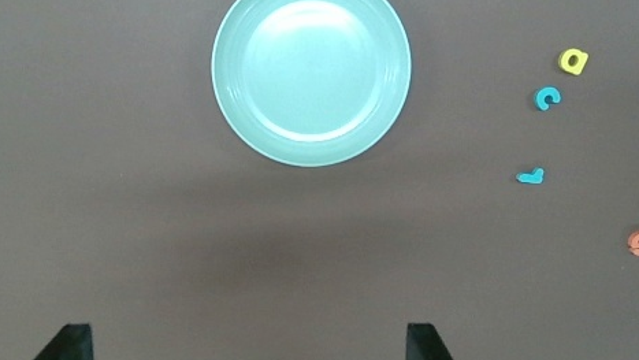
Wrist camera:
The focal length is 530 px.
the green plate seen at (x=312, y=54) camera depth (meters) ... 0.543
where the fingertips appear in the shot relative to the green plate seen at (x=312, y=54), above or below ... below
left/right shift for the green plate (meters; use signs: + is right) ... 0.038
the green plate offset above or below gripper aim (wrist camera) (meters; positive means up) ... 0.111
